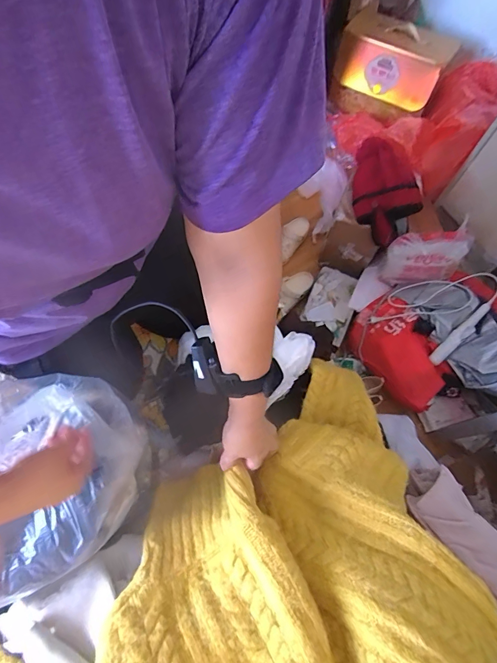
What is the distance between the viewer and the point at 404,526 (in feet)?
1.609

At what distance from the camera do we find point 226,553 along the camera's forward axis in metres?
0.455

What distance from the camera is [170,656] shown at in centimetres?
39.2

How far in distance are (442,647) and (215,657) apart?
0.250m

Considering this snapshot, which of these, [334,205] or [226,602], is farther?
[334,205]

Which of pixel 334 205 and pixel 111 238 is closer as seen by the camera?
pixel 111 238

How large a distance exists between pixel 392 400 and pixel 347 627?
784 mm

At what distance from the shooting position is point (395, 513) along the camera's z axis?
0.498 m

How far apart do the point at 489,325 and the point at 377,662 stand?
0.987m

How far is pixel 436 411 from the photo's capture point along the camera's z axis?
1350 mm

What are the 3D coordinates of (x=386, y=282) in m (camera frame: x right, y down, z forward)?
(0.483, -0.170, 1.302)

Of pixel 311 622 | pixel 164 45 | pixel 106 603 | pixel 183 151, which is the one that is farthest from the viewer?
pixel 106 603

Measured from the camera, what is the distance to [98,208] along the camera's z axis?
8.52 inches

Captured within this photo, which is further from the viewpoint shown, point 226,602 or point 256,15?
point 226,602

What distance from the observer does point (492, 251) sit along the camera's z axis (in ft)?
4.231

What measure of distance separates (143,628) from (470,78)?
1835mm

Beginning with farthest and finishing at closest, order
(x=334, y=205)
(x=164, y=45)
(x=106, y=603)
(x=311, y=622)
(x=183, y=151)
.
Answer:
(x=334, y=205)
(x=106, y=603)
(x=311, y=622)
(x=183, y=151)
(x=164, y=45)

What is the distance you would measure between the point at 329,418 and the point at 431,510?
20.2cm

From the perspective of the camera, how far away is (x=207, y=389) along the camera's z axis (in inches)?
18.08

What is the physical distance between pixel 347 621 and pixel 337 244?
1.078 meters

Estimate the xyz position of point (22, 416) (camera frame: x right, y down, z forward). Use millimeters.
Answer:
(-239, 90, 372)

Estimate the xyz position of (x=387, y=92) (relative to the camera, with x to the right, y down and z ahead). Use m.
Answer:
(0.607, -1.051, 1.632)

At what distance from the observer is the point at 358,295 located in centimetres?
125.0
